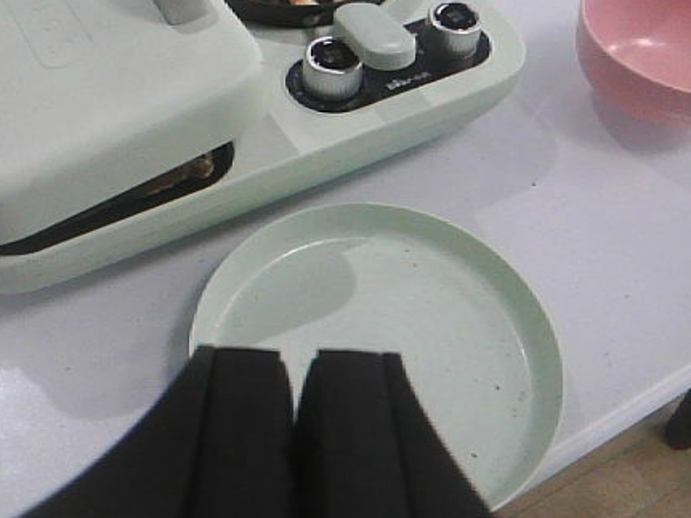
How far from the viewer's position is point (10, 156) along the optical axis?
1.100ft

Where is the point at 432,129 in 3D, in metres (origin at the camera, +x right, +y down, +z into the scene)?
(0.051, -0.077, 0.466)

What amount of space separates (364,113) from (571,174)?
0.154 m

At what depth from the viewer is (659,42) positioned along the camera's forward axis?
567 millimetres

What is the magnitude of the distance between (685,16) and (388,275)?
30.4 centimetres

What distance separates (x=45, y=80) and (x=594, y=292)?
31.4 cm

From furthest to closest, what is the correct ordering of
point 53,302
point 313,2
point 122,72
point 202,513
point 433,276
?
1. point 313,2
2. point 433,276
3. point 53,302
4. point 122,72
5. point 202,513

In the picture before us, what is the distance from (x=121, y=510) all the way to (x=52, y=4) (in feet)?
1.212

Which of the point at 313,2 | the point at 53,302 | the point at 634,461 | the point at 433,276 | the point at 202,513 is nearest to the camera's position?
the point at 202,513

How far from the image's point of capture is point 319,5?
0.464 m

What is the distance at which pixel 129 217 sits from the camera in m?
0.379

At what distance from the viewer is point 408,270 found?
44.6cm

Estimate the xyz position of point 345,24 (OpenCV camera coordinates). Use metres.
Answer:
(0.000, -0.128, 0.426)

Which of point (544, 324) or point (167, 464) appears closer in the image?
point (167, 464)

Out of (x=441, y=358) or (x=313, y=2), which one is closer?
(x=441, y=358)

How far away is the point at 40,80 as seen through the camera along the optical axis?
0.358m

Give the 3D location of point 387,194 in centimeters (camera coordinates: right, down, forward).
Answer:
(2.6, -3.9, 48.3)

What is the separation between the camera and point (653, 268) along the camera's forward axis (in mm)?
472

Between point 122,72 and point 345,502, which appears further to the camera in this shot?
point 122,72

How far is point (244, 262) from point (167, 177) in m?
0.067

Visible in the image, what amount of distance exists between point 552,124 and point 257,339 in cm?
26.0

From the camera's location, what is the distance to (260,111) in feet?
1.254

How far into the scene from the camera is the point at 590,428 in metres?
0.407
